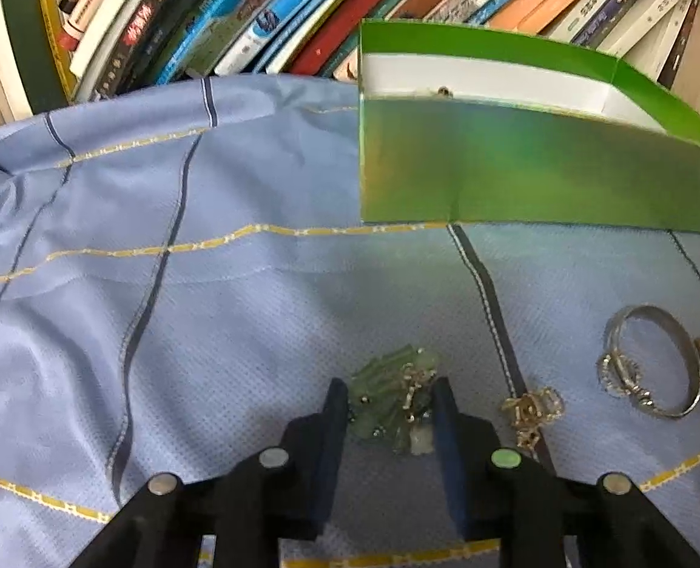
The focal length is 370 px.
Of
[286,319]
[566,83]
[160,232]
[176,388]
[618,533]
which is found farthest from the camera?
[566,83]

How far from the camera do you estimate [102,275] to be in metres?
0.185

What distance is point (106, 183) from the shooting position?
9.98 inches

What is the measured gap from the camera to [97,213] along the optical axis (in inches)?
9.04

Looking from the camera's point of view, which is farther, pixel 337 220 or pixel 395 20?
pixel 395 20

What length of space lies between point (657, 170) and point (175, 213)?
296 millimetres

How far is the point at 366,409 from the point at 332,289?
63 mm

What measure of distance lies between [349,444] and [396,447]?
17 mm

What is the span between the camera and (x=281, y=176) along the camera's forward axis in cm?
23.1

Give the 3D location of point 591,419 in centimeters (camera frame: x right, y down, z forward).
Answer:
(9.8, 5.6, 12.2)

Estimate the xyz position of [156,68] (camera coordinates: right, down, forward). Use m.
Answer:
(-0.185, -0.199, 0.271)

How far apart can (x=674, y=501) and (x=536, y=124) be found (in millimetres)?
182

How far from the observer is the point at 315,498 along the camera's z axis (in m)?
0.067

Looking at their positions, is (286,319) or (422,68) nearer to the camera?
(286,319)

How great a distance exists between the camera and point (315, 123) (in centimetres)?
27.6

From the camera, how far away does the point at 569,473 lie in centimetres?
11.0

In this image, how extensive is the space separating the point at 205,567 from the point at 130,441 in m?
0.060

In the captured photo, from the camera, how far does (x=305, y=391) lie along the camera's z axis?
139mm

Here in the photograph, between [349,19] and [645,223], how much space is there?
0.291 metres

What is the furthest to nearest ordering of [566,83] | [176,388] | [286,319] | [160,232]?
[566,83]
[160,232]
[286,319]
[176,388]

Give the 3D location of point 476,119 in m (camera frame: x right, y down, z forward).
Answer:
(0.054, -0.073, 0.147)

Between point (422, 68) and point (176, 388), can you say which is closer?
point (176, 388)

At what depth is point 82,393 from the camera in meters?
0.135
